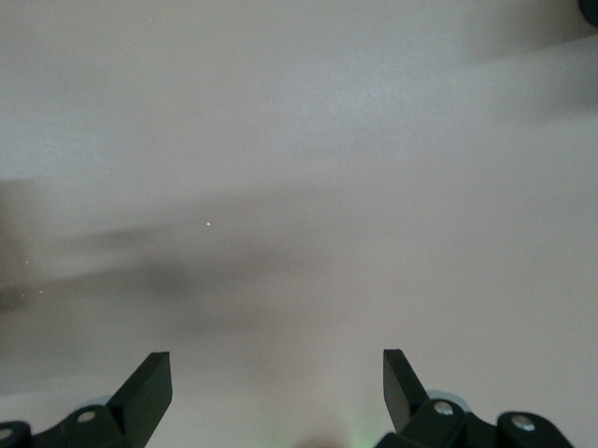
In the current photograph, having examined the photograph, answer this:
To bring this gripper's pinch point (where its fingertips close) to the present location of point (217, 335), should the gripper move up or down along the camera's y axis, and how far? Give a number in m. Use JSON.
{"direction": "down", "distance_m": 0.129}

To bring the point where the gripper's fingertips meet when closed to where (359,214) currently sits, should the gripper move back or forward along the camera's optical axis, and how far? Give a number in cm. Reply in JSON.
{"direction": "forward", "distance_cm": 39.5}

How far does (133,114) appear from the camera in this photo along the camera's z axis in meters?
0.534

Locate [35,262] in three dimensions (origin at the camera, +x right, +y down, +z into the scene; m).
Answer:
(-0.441, 0.062, 0.595)

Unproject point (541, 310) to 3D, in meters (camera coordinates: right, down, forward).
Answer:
(0.393, 0.139, 0.587)

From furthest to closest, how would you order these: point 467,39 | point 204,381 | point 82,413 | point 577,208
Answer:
point 204,381 → point 577,208 → point 467,39 → point 82,413

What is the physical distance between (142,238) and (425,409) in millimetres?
557

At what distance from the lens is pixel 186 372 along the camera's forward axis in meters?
0.637

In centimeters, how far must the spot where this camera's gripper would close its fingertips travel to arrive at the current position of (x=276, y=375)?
51.2

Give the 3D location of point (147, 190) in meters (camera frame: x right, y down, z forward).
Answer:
(-0.240, -0.054, 0.561)

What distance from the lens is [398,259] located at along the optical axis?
574 mm

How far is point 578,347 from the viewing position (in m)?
0.600

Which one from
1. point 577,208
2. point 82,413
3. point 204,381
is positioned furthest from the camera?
point 204,381

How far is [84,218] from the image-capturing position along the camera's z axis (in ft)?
1.886

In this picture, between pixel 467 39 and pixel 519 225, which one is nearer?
pixel 467 39

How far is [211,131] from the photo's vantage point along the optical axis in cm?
53.6

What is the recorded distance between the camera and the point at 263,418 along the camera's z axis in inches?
25.77

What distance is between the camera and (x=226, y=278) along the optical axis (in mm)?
591

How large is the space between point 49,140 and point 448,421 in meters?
0.645

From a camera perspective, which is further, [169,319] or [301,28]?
[169,319]

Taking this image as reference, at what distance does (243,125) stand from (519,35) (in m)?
0.404

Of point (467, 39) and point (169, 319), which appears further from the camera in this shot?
point (169, 319)

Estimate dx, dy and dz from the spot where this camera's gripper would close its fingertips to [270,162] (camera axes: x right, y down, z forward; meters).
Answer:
(-0.036, -0.154, 0.381)

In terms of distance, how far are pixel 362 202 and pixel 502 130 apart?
0.744 ft

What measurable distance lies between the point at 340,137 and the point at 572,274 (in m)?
0.430

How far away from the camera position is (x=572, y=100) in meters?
0.509

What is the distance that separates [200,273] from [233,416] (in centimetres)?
28.2
